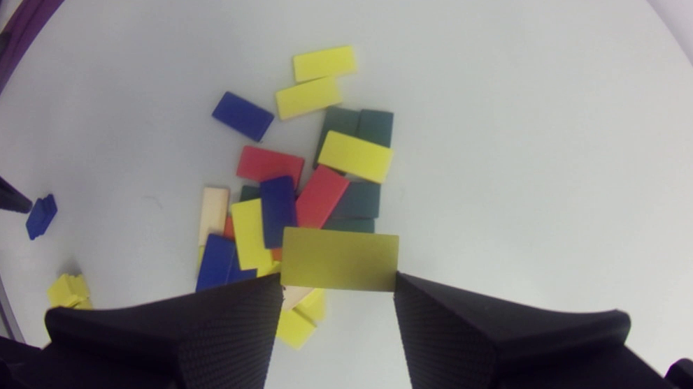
From the lens, pixel 209,4 is about 8.8 in away.
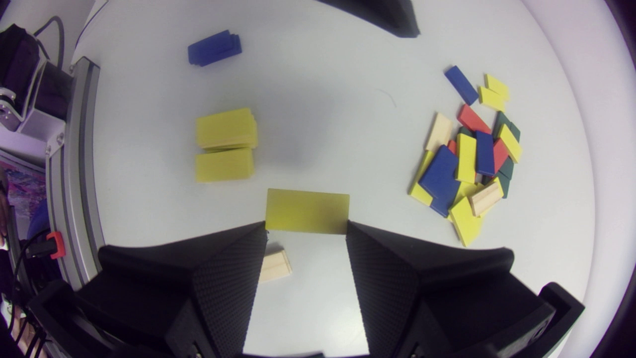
From the lens, the yellow brick at 307,209 is about 5.5 in away.
